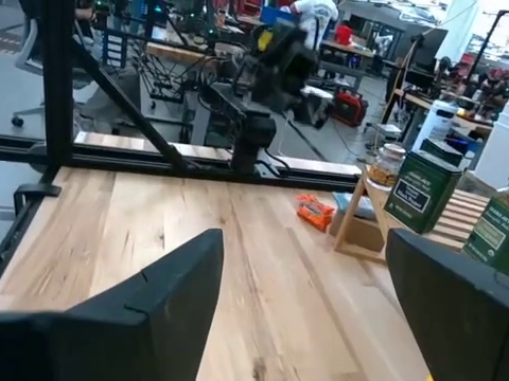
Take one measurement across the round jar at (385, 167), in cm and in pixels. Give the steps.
Physical size ~ 6.4 cm
Opposite edges: (377, 187), (395, 144)
Size in pixels = sqrt((395 - 377)**2 + (187 - 144)**2) = 47 px
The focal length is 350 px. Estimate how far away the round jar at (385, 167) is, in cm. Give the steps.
Distance from the camera = focal length * physical size / size in pixels = 350 * 6.4 / 47 = 47.7 cm
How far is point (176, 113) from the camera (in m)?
3.090
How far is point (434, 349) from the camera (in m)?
0.082
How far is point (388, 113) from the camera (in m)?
4.266
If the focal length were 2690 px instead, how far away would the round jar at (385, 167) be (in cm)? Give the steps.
Distance from the camera = focal length * physical size / size in pixels = 2690 * 6.4 / 47 = 366.3 cm
